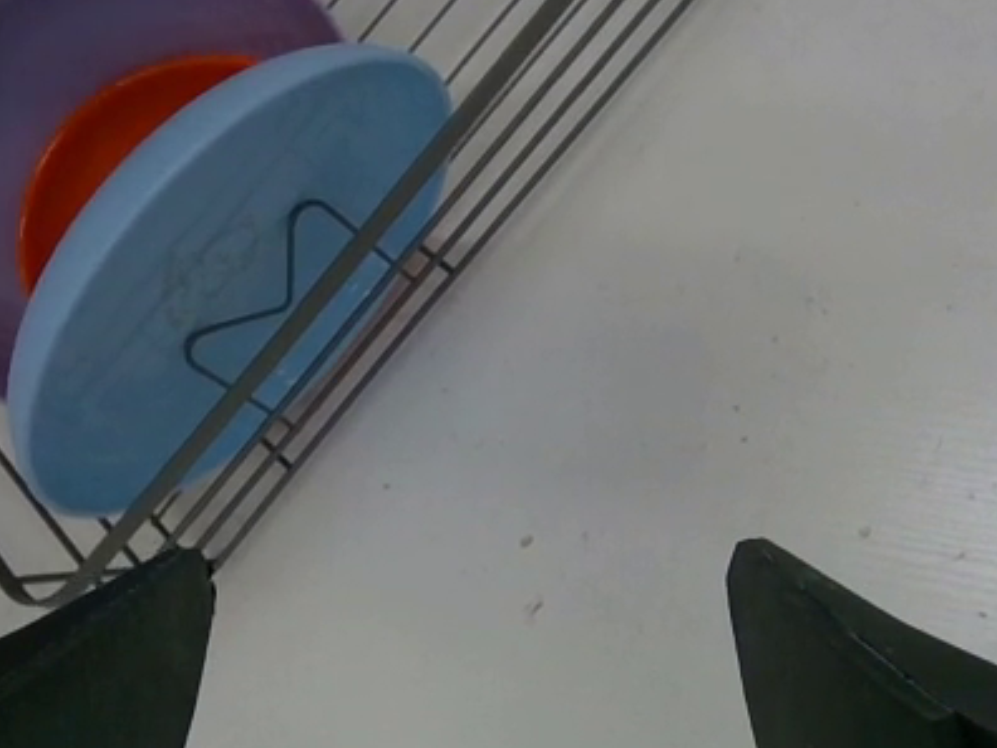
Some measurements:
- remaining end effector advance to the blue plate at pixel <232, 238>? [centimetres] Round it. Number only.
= 21
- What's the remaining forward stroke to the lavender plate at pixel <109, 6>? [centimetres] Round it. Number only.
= 27
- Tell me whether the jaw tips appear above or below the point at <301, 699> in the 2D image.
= Above.
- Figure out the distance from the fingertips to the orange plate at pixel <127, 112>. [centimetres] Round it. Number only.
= 28
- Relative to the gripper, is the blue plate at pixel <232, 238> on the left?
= Yes.
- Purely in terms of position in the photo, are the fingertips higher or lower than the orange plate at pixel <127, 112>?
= Lower.
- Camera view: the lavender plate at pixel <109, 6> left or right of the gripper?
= left
